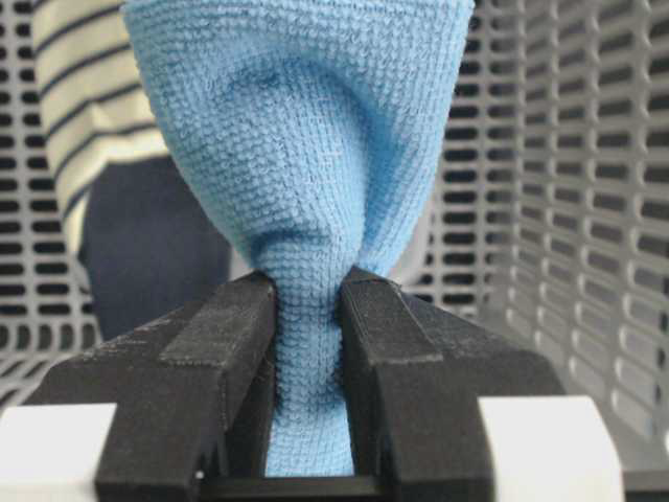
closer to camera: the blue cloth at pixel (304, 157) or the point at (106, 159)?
The nearer one is the blue cloth at pixel (304, 157).
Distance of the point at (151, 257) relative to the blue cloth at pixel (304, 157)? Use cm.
Estimated: 24.3 centimetres.
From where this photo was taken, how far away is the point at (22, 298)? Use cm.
Roughly 46.2 centimetres from the viewpoint.
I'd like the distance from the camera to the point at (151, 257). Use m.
It's about 0.361 metres away.
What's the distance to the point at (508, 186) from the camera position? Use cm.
The camera is 43.3 centimetres from the point at (508, 186).
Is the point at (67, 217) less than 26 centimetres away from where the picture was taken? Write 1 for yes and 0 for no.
0
